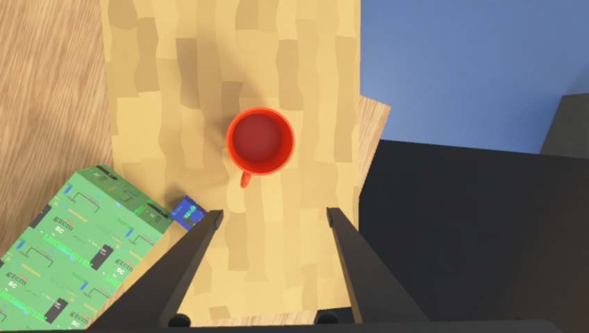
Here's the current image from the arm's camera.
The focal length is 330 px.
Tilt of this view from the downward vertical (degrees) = 11
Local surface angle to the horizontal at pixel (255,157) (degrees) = 0
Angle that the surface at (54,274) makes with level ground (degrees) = 0
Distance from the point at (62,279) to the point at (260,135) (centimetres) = 36
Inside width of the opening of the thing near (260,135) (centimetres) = 9
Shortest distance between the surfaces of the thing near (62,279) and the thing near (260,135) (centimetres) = 13
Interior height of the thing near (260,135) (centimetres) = 12
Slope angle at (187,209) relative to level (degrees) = 0
